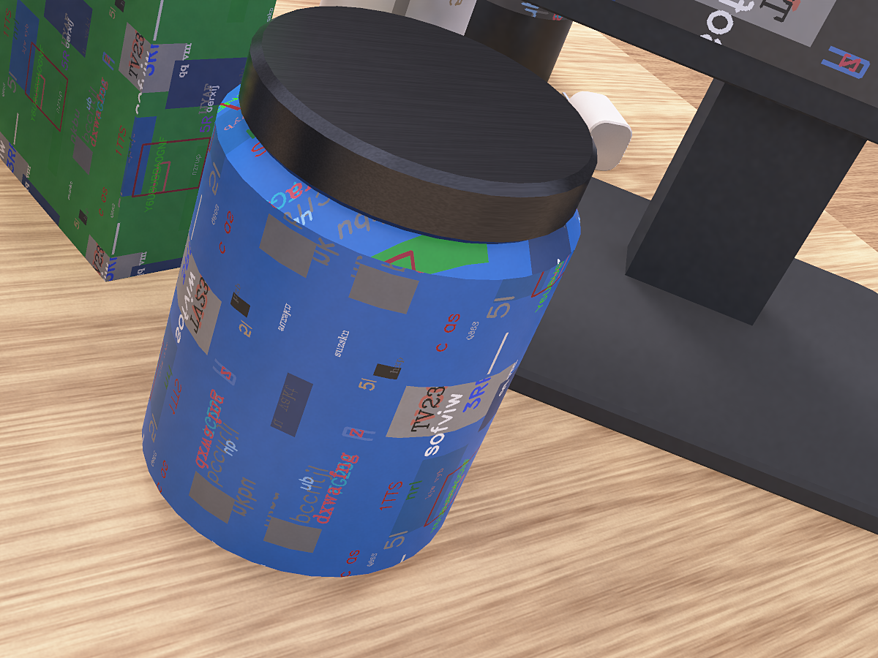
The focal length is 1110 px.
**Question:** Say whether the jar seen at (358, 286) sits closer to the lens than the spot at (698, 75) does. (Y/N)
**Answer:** Y

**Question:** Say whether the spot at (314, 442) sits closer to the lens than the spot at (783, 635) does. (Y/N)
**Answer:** Y

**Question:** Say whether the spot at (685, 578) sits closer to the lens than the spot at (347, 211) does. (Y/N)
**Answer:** N

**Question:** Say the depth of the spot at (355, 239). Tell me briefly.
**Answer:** 0.219 meters.

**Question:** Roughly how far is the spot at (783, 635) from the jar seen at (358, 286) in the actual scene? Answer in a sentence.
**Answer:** I'd say 0.180 meters.

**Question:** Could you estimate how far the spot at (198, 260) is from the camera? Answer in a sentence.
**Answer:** I'd say 0.248 meters.

